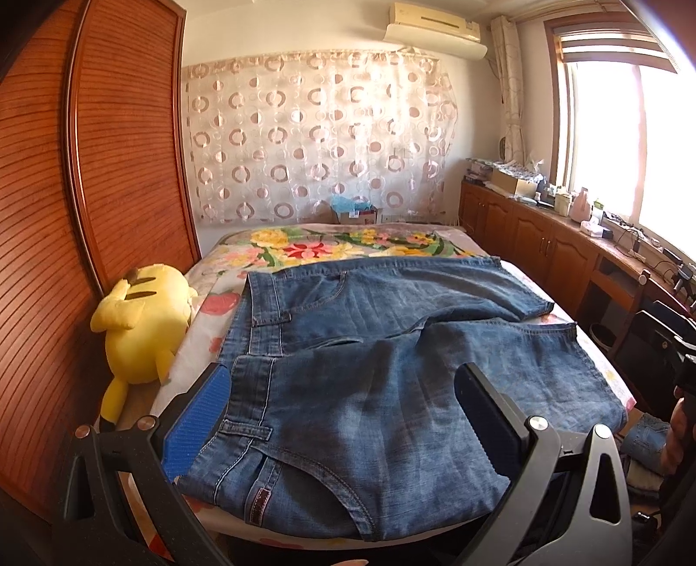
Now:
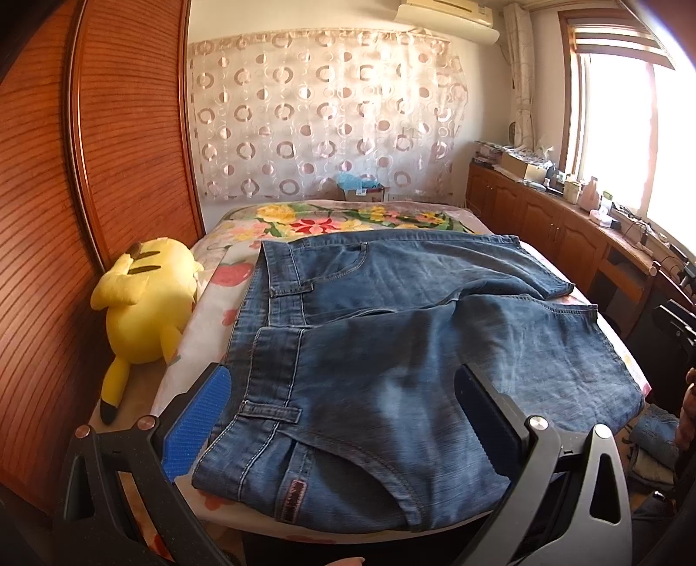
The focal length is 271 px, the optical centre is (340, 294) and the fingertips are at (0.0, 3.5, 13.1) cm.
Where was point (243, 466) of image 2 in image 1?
[219, 475]
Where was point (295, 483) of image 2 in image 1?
[261, 491]
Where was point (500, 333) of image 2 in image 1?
[461, 360]
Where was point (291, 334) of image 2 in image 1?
[263, 362]
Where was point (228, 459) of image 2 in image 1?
[207, 469]
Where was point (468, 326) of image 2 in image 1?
[431, 353]
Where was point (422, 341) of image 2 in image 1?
[384, 369]
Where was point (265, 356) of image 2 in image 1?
[242, 382]
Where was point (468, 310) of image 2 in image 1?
[433, 338]
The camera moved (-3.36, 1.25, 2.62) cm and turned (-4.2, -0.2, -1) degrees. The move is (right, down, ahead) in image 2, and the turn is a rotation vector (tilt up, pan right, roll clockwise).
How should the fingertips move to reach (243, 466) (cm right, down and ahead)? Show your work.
In image 1: (219, 475)
Lens distortion: too large to triangulate
Depth ≈ 16.2 cm
Right of the camera ≈ -7.2 cm
Down from the camera ≈ 12.9 cm
Offset = (right, down, depth) - fingertips = (-7.2, 12.9, 16.2) - (0.0, 3.5, 13.1) = (-7.2, 9.4, 3.1) cm
Between the fingers? no
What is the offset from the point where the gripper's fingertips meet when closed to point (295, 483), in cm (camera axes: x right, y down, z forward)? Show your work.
In image 1: (261, 491)
Lens distortion: too large to triangulate
Depth ≈ 15.3 cm
Right of the camera ≈ -3.2 cm
Down from the camera ≈ 13.2 cm
Offset = (right, down, depth) - fingertips = (-3.2, 13.2, 15.3) - (0.0, 3.5, 13.1) = (-3.2, 9.7, 2.2) cm
Between the fingers? no
